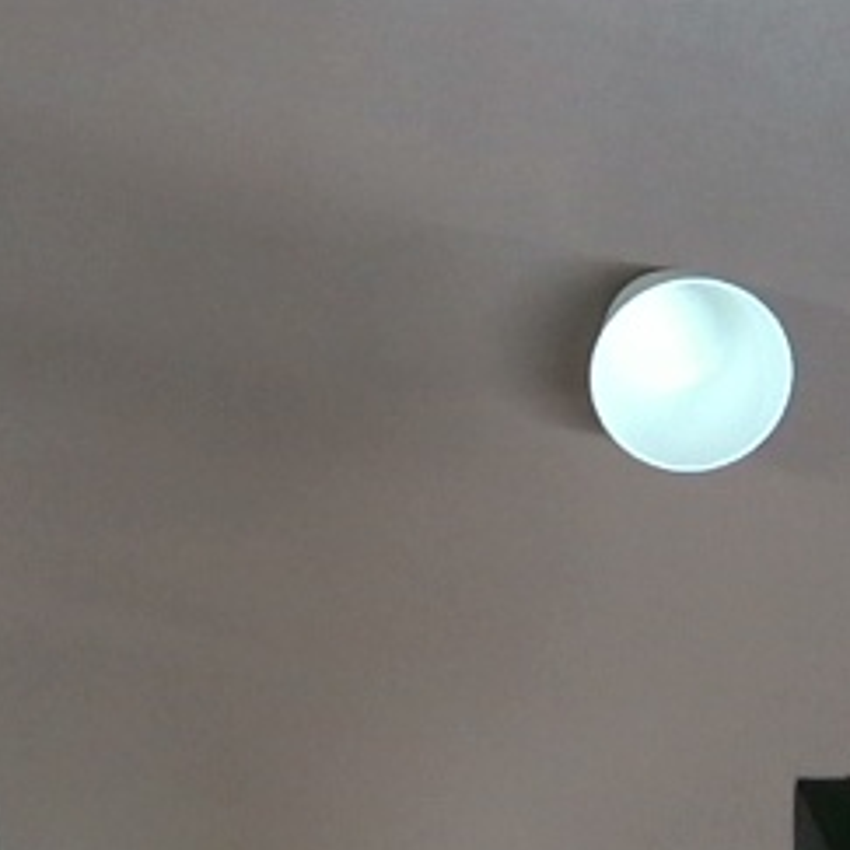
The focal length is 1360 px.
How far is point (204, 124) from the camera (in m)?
0.59
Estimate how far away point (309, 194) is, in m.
0.59
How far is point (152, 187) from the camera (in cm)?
59.2
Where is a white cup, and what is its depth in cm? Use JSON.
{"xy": [690, 358], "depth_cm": 59.2}
